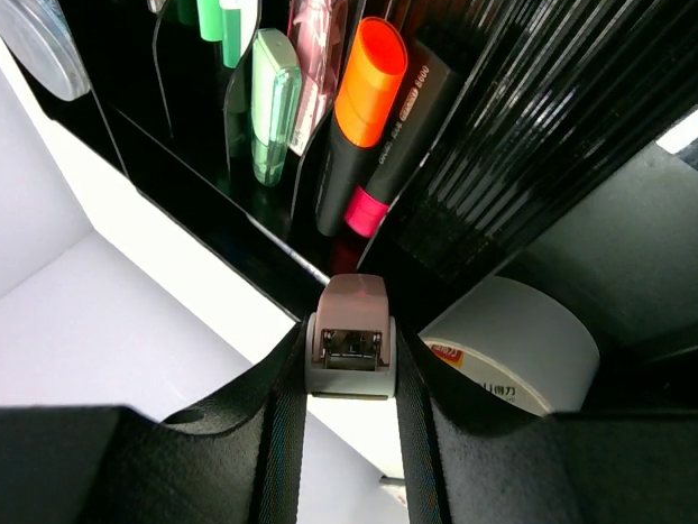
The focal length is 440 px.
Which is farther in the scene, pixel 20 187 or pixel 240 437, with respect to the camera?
pixel 20 187

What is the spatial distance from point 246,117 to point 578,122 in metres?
0.145

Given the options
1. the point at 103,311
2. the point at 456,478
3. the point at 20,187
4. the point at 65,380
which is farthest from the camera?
the point at 103,311

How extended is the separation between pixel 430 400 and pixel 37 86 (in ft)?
1.112

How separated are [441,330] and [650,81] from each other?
122 millimetres

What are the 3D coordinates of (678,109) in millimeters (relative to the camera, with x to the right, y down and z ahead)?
(85, -39, 111)

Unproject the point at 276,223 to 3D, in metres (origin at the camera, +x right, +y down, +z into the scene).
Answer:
(-0.038, -0.020, 0.232)

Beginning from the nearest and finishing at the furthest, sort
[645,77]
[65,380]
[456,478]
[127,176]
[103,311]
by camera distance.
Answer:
1. [456,478]
2. [645,77]
3. [127,176]
4. [65,380]
5. [103,311]

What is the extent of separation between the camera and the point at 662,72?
111 millimetres

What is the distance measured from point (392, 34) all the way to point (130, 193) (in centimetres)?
46.1

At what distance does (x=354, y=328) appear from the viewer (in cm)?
13.5

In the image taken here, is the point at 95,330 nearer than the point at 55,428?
No

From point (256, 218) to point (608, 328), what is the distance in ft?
0.576

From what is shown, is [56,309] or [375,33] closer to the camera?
[375,33]

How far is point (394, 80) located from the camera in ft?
0.437

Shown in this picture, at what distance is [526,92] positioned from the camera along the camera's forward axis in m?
0.138

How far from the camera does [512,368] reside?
17.9 centimetres

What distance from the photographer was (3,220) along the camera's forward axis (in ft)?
2.186

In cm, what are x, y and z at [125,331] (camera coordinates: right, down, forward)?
(-41.2, 12.8, 81.2)

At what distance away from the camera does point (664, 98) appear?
0.115 m

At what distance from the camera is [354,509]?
771 millimetres

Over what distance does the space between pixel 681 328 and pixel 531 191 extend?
3.11 inches

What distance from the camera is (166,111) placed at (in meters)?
0.227
